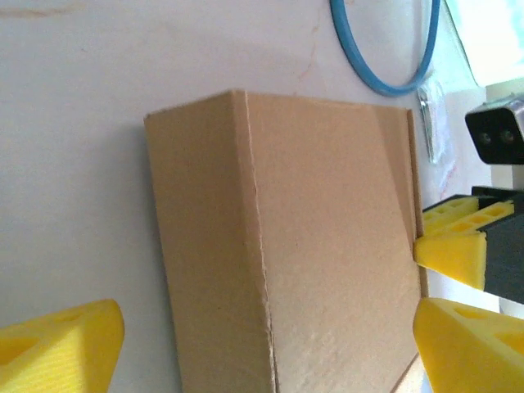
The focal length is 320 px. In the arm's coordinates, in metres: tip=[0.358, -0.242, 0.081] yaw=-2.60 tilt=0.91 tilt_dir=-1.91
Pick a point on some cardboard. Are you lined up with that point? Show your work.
Cardboard: pixel (288, 196)
Spot straight below the gripper: (244, 309)
Error right in the image ≈ 0.014 m
Error up in the image ≈ 0.036 m
Image right, in the arm's axes = (cos(yaw), sin(yaw)) = (cos(-2.60), sin(-2.60)) = (-0.857, -0.516)
Image up, in the arm's axes = (-sin(yaw), cos(yaw)) = (0.516, -0.857)
Move = error right * image right + error up * image up = 0.014 * (-0.857, -0.516) + 0.036 * (0.516, -0.857) = (0.007, -0.038) m
New position = tip + move = (0.358, -0.242) + (0.007, -0.038) = (0.365, -0.280) m
Length of the move = sqrt(0.007^2 + (-0.038)^2) = 0.039 m
Lined up (within 0.02 m)? 0.039 >= 0.02, so no
